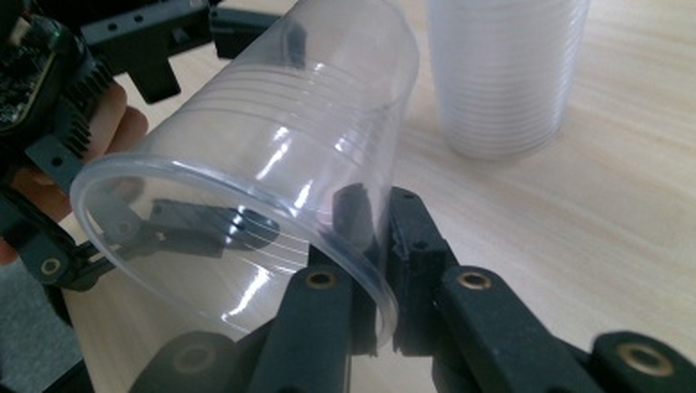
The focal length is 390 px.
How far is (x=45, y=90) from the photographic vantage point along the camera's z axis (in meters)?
0.13

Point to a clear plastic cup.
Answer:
[255,185]

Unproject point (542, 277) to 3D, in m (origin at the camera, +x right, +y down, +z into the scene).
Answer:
(0.086, 0.036, 0.174)

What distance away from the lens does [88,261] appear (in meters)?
0.12

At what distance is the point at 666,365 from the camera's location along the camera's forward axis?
0.05m

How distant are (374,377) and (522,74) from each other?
150mm

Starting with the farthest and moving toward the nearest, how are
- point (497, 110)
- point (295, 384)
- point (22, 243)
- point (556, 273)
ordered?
point (497, 110), point (556, 273), point (22, 243), point (295, 384)

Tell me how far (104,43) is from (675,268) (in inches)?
9.56

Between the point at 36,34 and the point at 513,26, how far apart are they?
0.18 metres

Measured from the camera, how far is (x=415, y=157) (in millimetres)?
235

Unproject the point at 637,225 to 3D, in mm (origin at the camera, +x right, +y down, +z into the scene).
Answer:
(130, 13, 177)

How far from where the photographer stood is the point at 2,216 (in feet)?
0.39

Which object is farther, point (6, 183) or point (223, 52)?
point (223, 52)

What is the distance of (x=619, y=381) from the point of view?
0.05 meters

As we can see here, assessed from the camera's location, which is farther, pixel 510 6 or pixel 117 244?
pixel 510 6

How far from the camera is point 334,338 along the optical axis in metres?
0.06

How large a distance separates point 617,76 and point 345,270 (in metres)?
0.24

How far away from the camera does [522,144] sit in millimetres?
210
